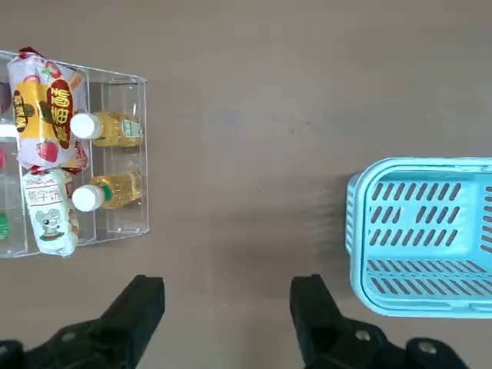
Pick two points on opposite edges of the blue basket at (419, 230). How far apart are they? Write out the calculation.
True size ≈ 23.2 cm
Edges: (418, 158), (418, 316)
Size in the image = 316 − 158 = 158 px
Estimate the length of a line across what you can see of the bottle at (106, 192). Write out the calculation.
True size ≈ 6.0 cm
Edges: (104, 175), (109, 208)
Size in the image = √((109 − 104)² + (208 − 175)²) = 33 px
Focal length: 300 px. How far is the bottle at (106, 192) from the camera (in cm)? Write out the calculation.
Depth = focal length × true size ÷ size in the image = 300 × 6.0 ÷ 33 = 54.5 cm
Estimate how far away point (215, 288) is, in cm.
63.2
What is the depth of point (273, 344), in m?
0.641
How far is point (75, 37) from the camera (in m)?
0.586
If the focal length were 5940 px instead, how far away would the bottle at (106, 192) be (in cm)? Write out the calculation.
Depth = focal length × true size ÷ size in the image = 5940 × 6.0 ÷ 33 = 1080.0 cm
